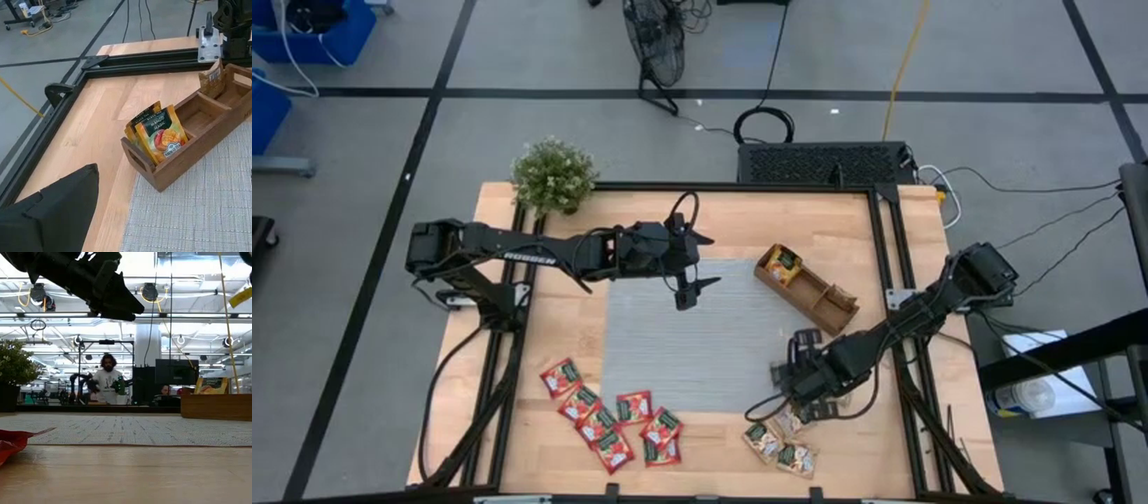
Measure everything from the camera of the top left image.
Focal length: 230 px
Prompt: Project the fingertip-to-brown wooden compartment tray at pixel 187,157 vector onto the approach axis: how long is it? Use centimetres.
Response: 19.6

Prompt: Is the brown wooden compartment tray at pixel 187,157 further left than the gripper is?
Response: No

